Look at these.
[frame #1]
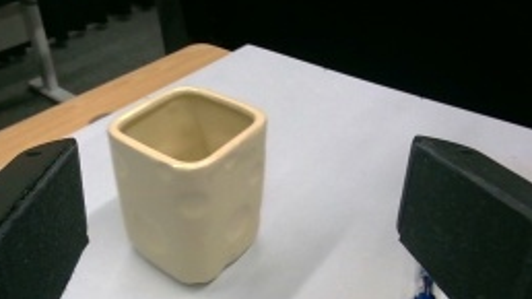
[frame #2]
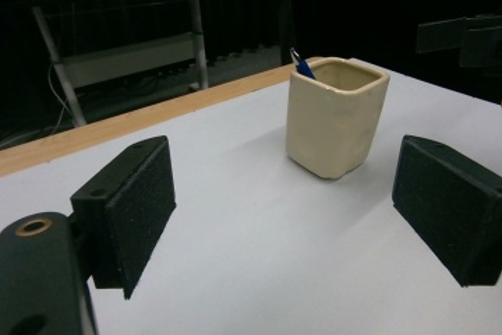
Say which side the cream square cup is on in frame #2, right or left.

Right

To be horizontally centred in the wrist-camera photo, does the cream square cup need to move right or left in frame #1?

Right

